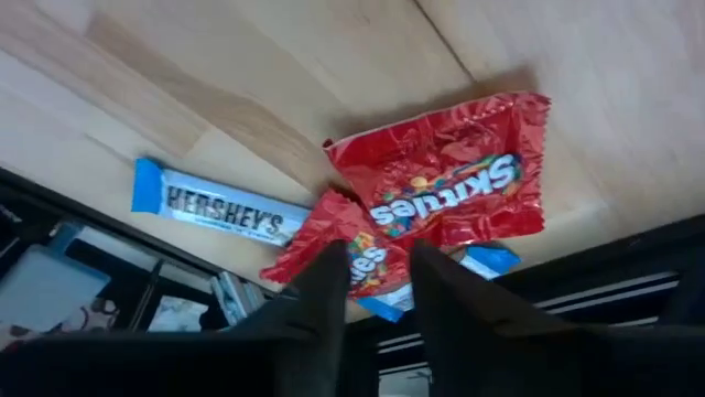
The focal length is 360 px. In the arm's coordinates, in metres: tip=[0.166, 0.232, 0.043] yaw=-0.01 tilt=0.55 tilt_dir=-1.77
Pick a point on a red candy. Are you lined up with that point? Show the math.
Red candy: at (452, 188)
Where the gripper would land: (392, 139)
Gap right in the picture ≈ 0.028 m
Gap up in the picture ≈ -0.023 m
Picture right, in the arm's axes = (cos(yaw), sin(yaw)) = (cos(-0.01), sin(-0.01)) = (1.000, -0.010)
Picture up, in the arm's axes = (-sin(yaw), cos(yaw)) = (0.010, 1.000)
Move = gap right × picture right + gap up × picture up = 0.028 × (1.000, -0.010) + (-0.023) × (0.010, 1.000) = (0.028, -0.023) m
Goal = tip + move = (0.166, 0.232) + (0.028, -0.023) = (0.194, 0.209) m
Distance to move = √(0.028² + (-0.023)²) = 0.036 m
Lined up (within 0.02 m)? 0.036 ≥ 0.02, so no
